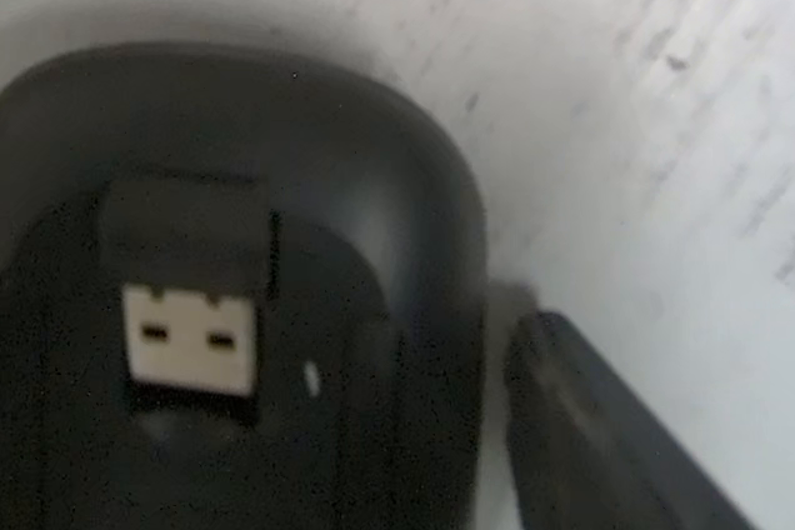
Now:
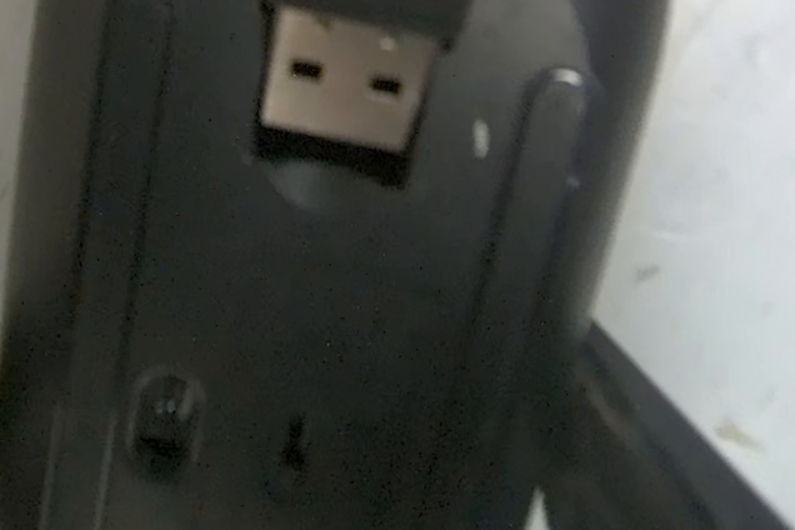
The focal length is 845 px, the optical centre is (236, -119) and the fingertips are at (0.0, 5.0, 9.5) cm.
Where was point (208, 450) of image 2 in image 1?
out of view
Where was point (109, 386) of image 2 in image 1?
out of view
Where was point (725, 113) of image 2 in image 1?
[624, 358]
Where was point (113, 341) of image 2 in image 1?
out of view
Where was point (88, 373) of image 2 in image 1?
out of view
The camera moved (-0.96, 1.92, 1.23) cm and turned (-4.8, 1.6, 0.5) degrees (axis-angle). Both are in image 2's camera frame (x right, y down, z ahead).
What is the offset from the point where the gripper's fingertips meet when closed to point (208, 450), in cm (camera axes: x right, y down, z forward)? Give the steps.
In image 1: out of view, so can't triangulate
Depth by eye ≈ 7.6 cm
Right of the camera ≈ -0.2 cm
Down from the camera ≈ 4.8 cm
Offset = (right, down, depth) − fingertips = (-0.2, 4.8, 7.6) − (0.0, 5.0, 9.5) = (-0.2, -0.2, -1.9) cm
Would the fingertips close on that exact spot? maybe
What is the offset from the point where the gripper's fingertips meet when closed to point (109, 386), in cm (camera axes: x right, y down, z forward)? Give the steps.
In image 1: out of view, so can't triangulate
Depth by eye ≈ 7.6 cm
Right of the camera ≈ -1.1 cm
Down from the camera ≈ 4.3 cm
Offset = (right, down, depth) − fingertips = (-1.1, 4.3, 7.6) − (0.0, 5.0, 9.5) = (-1.1, -0.7, -1.9) cm
Would the fingertips close on that exact spot? maybe
